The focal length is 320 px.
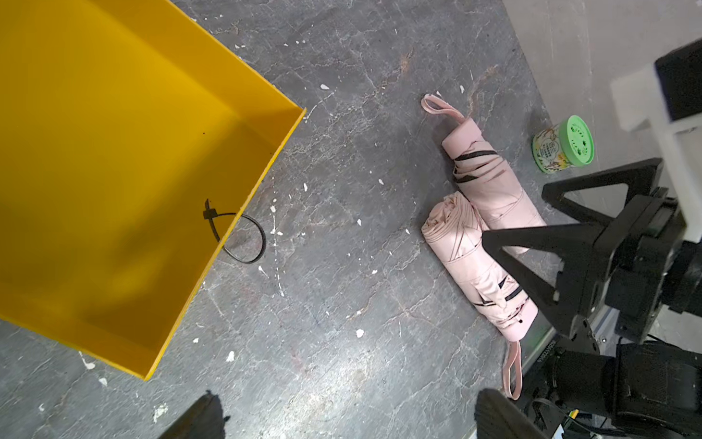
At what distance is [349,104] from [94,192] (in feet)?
0.758

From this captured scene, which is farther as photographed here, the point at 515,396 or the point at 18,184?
the point at 515,396

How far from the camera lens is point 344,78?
343 mm

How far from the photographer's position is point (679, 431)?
27.7cm

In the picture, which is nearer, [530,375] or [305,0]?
[305,0]

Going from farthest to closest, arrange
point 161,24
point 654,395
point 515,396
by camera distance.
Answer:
point 515,396
point 654,395
point 161,24

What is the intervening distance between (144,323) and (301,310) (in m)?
0.113

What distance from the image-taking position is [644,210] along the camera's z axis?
7.13 inches

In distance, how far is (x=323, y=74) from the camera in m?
0.331

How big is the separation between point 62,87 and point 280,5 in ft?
0.646

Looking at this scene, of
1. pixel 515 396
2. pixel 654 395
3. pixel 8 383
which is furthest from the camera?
pixel 515 396

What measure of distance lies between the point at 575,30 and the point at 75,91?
2.212 feet

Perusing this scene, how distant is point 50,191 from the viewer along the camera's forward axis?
0.675 ft

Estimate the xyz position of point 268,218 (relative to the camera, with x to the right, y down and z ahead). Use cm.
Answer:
(-7.0, -0.1, 27.5)

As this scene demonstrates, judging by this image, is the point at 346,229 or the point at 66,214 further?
the point at 346,229

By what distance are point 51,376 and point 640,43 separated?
0.755m

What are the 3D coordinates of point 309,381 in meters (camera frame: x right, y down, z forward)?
(-0.034, 0.126, 0.264)

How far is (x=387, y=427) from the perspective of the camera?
291 mm

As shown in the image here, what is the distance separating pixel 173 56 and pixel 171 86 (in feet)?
0.066

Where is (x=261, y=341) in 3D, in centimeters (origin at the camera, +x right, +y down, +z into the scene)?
(-7.1, 9.1, 25.2)

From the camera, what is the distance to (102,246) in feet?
0.698

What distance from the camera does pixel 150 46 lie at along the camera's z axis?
0.249 meters

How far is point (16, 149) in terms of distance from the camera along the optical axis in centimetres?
20.2
